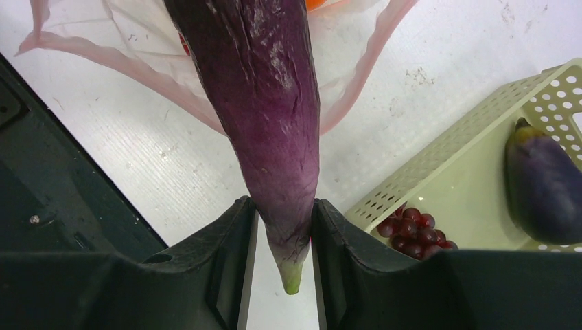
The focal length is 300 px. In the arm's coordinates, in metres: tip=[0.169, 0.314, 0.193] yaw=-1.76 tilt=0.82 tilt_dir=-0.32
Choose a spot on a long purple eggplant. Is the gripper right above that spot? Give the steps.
Long purple eggplant: at (261, 89)
Where the gripper would land: (282, 201)
Error right in the image ≈ -0.014 m
Error up in the image ≈ 0.045 m
Image right, in the arm's axes = (cos(yaw), sin(yaw)) = (cos(-1.76), sin(-1.76)) = (-0.188, -0.982)
Image up, in the arm's axes = (-sin(yaw), cos(yaw)) = (0.982, -0.188)
Move = error right * image right + error up * image up = -0.014 * (-0.188, -0.982) + 0.045 * (0.982, -0.188) = (0.047, 0.005) m
Goal = tip + move = (0.169, 0.314) + (0.047, 0.005) = (0.216, 0.319) m
Distance to move = sqrt(0.047^2 + 0.005^2) = 0.047 m
Lined up (within 0.02 m)? 0.047 >= 0.02, so no
